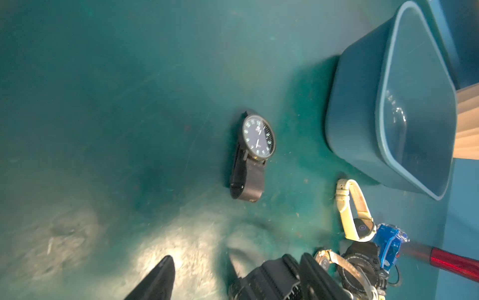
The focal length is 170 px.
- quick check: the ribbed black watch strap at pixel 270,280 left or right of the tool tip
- Right
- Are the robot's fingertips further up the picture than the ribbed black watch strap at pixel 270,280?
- Yes
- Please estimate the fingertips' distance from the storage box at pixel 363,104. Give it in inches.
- 6.7 inches
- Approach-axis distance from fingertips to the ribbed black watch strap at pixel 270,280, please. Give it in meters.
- 0.014 meters
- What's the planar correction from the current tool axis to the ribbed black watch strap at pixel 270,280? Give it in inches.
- 1.0 inches right, 2.1 inches down
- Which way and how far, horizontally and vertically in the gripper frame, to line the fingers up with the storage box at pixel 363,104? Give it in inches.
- 4.8 inches right, 2.3 inches up
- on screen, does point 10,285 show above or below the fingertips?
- Below
